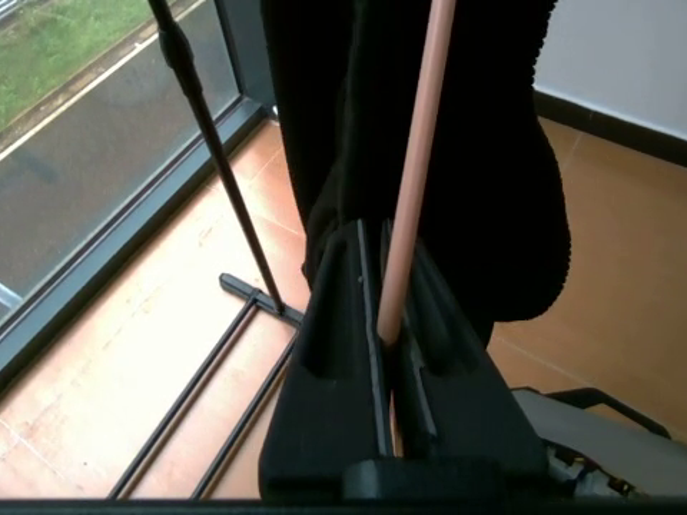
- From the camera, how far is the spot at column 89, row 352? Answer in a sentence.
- From where the picture was taken, the spot at column 89, row 352 is about 124.8 cm away.
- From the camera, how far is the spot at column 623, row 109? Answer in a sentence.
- From where the picture was taken, the spot at column 623, row 109 is about 147.0 cm away.
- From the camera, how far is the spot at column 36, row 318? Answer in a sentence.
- From where the picture was taken, the spot at column 36, row 318 is about 123.9 cm away.
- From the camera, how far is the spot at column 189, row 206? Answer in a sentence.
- From where the picture was taken, the spot at column 189, row 206 is about 149.3 cm away.
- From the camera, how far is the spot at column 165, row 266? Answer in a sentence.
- From where the picture was taken, the spot at column 165, row 266 is about 138.0 cm away.
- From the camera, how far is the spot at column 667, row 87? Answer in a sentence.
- From where the picture was taken, the spot at column 667, row 87 is about 134.6 cm away.
